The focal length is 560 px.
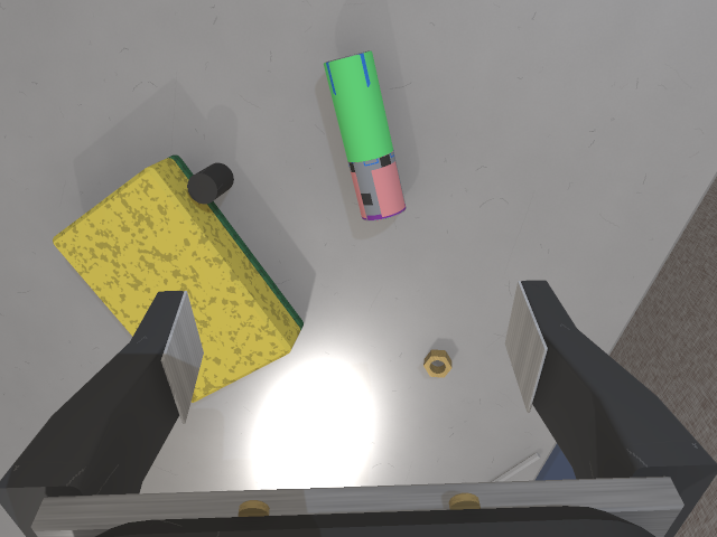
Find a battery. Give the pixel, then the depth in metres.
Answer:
(365,135), 0.234 metres

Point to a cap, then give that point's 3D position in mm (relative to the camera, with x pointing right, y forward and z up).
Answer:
(210,182), at (-68, 254, 39)

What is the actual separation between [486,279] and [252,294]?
11.5 cm

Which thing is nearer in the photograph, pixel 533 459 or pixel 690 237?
pixel 533 459

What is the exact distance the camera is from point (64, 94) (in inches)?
10.65

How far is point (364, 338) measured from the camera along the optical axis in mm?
299

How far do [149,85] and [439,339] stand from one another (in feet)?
0.623

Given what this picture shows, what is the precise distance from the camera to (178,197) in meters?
0.255

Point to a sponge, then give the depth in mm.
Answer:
[183, 255], 263 mm

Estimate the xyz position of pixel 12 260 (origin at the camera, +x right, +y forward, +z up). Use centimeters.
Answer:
(-19.6, 31.5, 0.5)

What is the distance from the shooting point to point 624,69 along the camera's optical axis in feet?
0.747

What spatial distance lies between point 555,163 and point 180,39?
0.580 feet

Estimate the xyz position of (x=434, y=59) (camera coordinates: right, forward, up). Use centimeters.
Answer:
(3.2, 23.8, 8.9)

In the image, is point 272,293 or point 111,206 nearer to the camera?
point 111,206

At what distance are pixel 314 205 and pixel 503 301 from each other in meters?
0.105

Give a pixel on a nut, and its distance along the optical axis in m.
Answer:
(437, 369), 0.296 m

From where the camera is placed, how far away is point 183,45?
0.252 meters

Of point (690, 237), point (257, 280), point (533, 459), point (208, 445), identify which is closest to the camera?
point (257, 280)

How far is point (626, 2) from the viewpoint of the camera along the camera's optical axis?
8.58 inches

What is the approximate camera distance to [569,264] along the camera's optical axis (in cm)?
26.4

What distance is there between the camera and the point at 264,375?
320 mm
